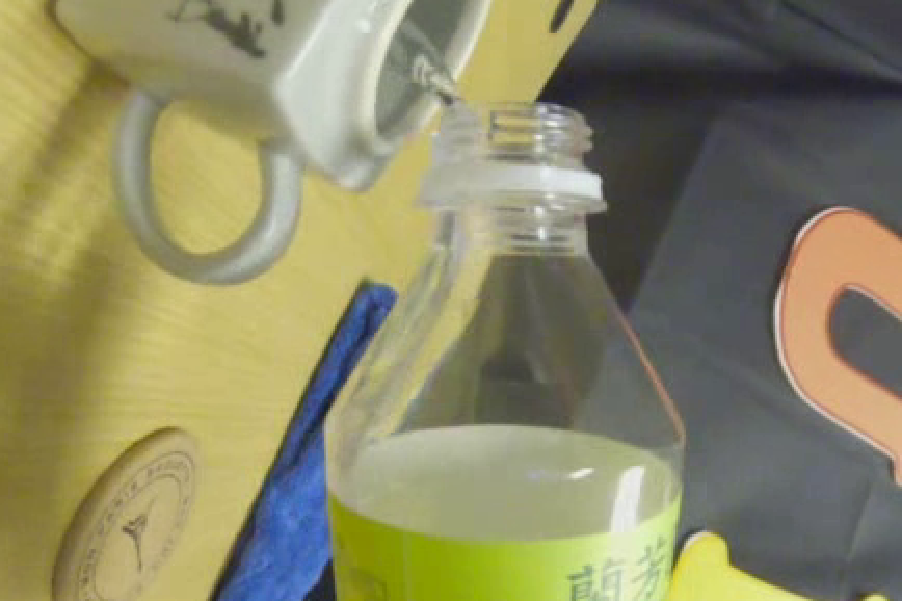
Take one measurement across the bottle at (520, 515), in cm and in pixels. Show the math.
Physical size ≈ 5.3 cm
Endpoints: (331, 515), (676, 515)
Apparent size = 676 - 331 = 345 px
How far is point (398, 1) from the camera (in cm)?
8.4
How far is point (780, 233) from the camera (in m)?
0.70
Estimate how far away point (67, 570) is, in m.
0.19
